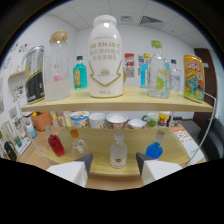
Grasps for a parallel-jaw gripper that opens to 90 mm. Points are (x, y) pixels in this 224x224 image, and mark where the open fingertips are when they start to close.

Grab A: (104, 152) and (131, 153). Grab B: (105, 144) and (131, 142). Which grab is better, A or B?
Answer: B

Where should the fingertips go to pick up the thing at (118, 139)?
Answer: [[109, 145], [128, 145]]

